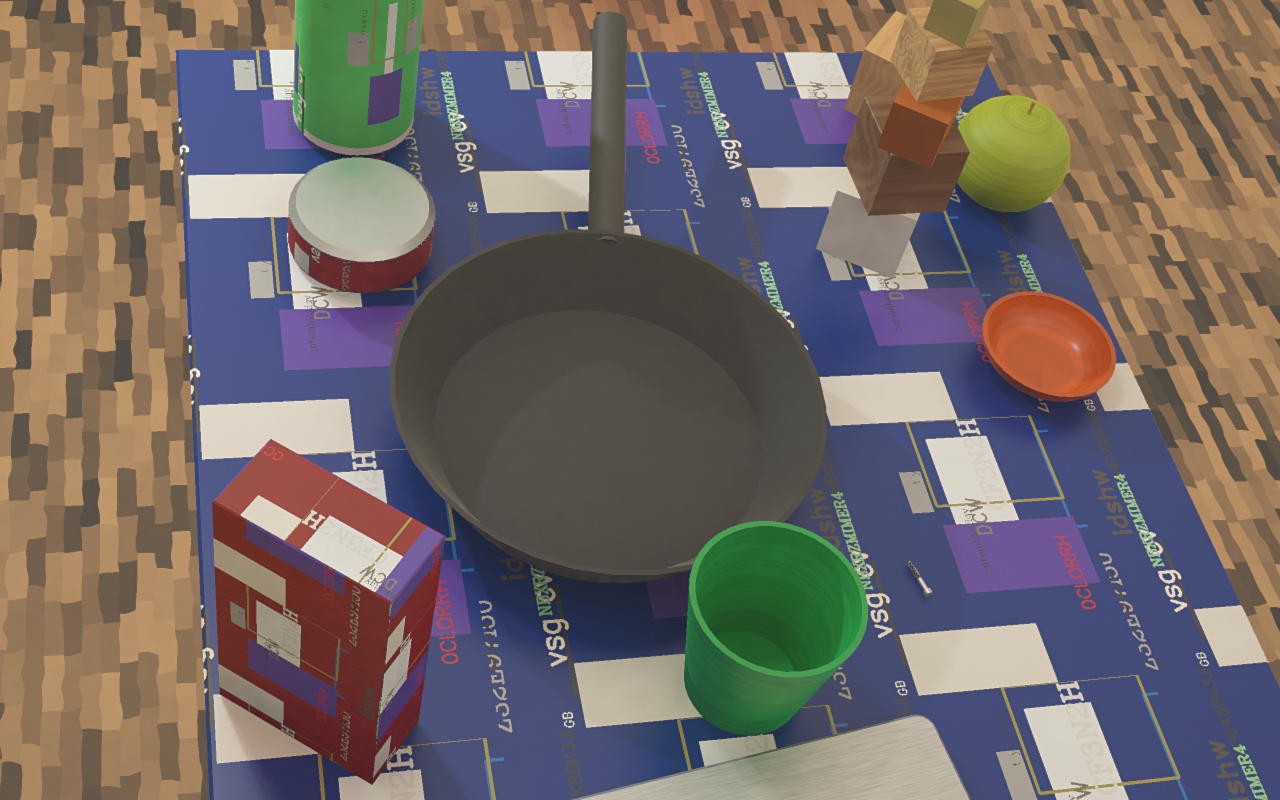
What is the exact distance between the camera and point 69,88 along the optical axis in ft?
7.20

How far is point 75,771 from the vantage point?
63.99 inches

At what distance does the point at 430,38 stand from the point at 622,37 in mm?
1358

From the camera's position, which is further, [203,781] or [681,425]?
[203,781]

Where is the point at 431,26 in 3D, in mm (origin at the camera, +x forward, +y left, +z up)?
(2391, 292, 523)

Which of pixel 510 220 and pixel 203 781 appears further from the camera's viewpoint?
pixel 203 781

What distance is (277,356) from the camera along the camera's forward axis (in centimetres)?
95.9

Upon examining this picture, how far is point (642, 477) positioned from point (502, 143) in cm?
27.4

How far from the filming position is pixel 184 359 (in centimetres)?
195.4

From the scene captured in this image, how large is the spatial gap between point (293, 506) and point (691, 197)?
0.46 metres

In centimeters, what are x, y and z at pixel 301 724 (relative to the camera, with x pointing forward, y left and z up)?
(80.1, 15.9, -15.2)

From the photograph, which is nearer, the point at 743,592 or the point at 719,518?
the point at 743,592

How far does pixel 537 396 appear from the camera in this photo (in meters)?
0.97

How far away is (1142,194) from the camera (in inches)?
95.46

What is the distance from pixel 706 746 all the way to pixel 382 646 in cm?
21.0

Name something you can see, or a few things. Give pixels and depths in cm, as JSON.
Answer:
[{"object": "bowl", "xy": [1047, 346], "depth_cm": 106.2}, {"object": "cup", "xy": [768, 623], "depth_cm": 88.5}]

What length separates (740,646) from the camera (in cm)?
88.6

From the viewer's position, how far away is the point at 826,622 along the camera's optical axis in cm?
85.3
